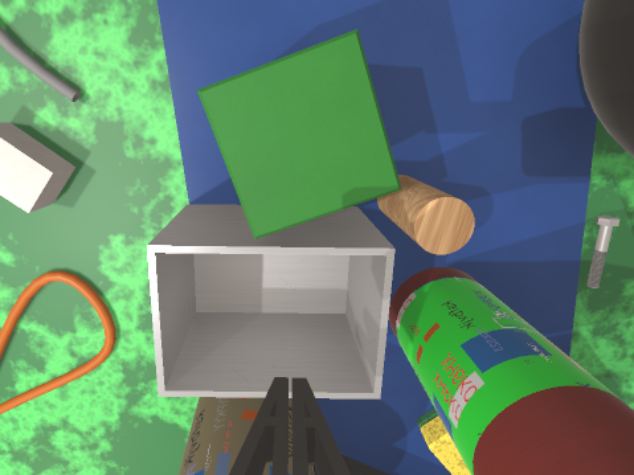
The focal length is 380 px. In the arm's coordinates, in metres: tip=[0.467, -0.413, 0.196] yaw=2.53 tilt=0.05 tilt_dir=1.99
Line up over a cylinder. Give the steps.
Cylinder: at (429, 216)
Where the gripper would land: (283, 260)
Gap right in the picture ≈ 0.061 m
Gap up in the picture ≈ 0.042 m
Picture right, in the arm's axes = (cos(yaw), sin(yaw)) = (cos(2.53), sin(2.53)) = (-0.819, 0.574)
Picture up, in the arm's axes = (-sin(yaw), cos(yaw)) = (-0.574, -0.819)
Move = gap right × picture right + gap up × picture up = 0.061 × (-0.819, 0.574) + 0.042 × (-0.574, -0.819) = (-0.074, 0.001) m
Goal = tip + move = (0.467, -0.413) + (-0.074, 0.001) = (0.393, -0.412) m
Length of the move = √((-0.074)² + 0.001²) = 0.074 m
Lined up to begin with (within 0.02 m)? 0.074 ≥ 0.02, so no
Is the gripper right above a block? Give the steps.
Block: at (302, 135)
Where the gripper would land: (283, 260)
Gap right in the picture ≈ 0.006 m
Gap up in the picture ≈ 0.077 m
Picture right, in the arm's axes = (cos(yaw), sin(yaw)) = (cos(2.53), sin(2.53)) = (-0.819, 0.574)
Picture up, in the arm's axes = (-sin(yaw), cos(yaw)) = (-0.574, -0.819)
Move = gap right × picture right + gap up × picture up = 0.006 × (-0.819, 0.574) + 0.077 × (-0.574, -0.819) = (-0.049, -0.060) m
Goal = tip + move = (0.467, -0.413) + (-0.049, -0.060) = (0.418, -0.473) m
Length of the move = √((-0.049)² + (-0.060)²) = 0.077 m
Lined up (within 0.02 m)? 0.077 ≥ 0.02, so no
